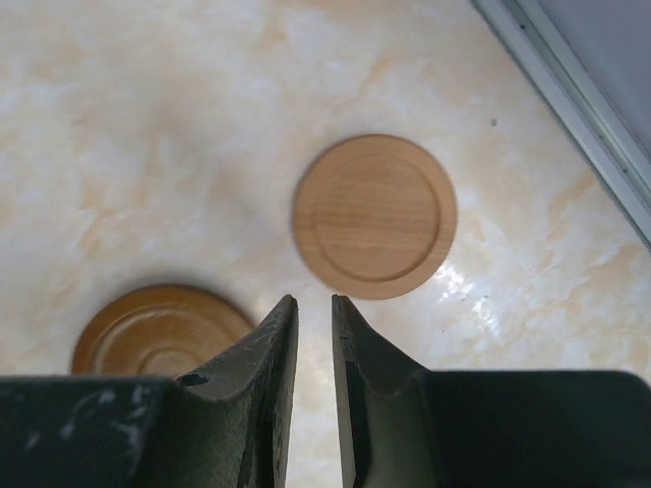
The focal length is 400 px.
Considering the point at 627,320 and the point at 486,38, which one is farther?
the point at 627,320

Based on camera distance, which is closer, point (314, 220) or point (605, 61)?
point (314, 220)

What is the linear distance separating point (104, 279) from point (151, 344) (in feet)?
0.146

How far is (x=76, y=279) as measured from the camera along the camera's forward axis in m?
0.219

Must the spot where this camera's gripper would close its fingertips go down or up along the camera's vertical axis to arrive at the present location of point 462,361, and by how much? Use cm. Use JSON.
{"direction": "down", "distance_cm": 4.8}

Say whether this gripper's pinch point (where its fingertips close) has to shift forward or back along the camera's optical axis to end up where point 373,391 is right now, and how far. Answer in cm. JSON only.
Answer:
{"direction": "back", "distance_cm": 8.8}

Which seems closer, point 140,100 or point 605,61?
point 140,100

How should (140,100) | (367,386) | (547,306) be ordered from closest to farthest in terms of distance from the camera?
1. (367,386)
2. (140,100)
3. (547,306)

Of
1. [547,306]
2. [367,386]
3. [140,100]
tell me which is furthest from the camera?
[547,306]

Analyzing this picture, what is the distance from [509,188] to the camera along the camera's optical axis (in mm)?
224

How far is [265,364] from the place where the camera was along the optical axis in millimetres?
84

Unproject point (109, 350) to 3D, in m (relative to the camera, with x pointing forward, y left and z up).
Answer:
(0.217, 0.119, -0.057)

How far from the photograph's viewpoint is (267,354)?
0.089m

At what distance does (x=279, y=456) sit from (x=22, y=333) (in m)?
0.205

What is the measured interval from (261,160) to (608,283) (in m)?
0.215

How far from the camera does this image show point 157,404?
32mm

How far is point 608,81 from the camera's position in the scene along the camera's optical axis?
0.248 m

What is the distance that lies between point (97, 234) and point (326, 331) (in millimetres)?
138

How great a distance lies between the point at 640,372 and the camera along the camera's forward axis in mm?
245

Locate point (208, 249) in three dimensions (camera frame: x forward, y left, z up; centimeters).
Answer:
(22.0, 6.5, -0.1)

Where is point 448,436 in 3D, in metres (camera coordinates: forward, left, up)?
(0.035, -0.011, -0.017)

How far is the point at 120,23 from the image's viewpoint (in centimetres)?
20.2

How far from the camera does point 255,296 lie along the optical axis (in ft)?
0.740

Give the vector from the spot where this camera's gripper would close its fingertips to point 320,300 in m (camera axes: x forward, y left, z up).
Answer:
(0.079, -0.001, -0.010)

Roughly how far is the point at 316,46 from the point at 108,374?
21.2 centimetres

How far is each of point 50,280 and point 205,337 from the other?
0.301 feet

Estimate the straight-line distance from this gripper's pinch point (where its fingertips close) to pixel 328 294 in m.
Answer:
0.079
